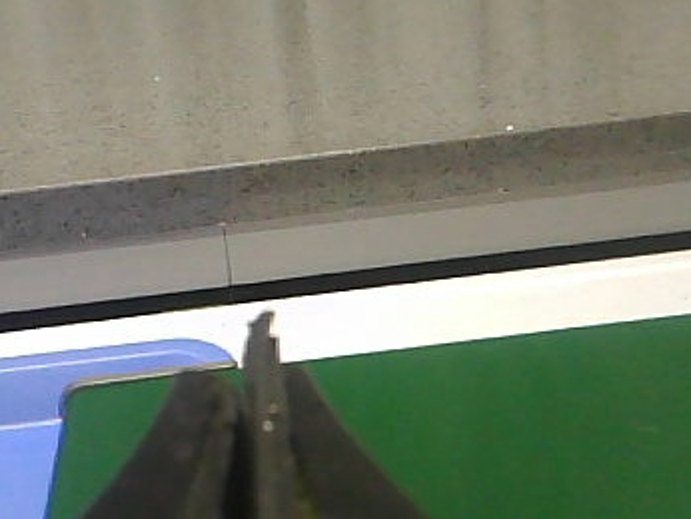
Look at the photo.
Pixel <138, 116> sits 0.624 m from the camera.
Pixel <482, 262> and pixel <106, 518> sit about 0.546 m from each other.
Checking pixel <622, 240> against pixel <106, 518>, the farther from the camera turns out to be pixel <622, 240>.
